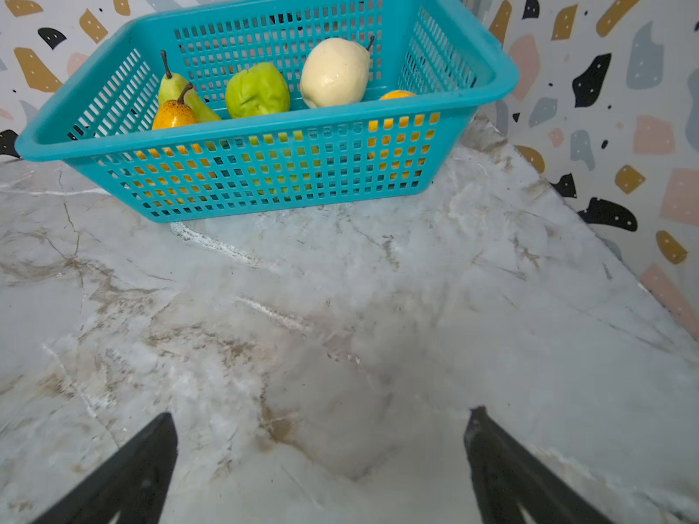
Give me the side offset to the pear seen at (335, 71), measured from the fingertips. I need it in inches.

0.4 inches right.

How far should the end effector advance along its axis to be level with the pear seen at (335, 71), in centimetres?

29.4 centimetres.

